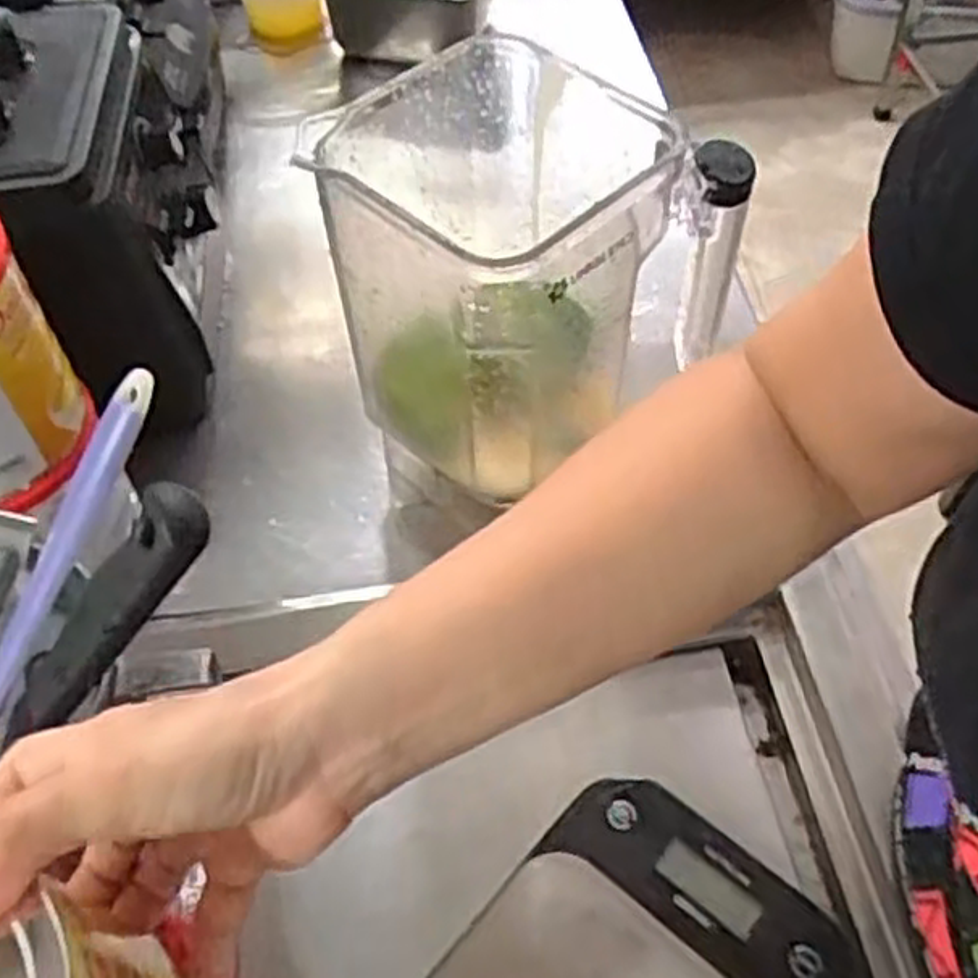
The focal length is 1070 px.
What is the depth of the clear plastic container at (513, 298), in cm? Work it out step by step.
Opposite edges: (496, 32), (496, 508)
Real span ≈ 24.1 cm
Apparent span = 508 - 32 = 476 px
Depth = focal length · real span / apparent span = 1070 · 24.1 / 476 = 54.2 cm
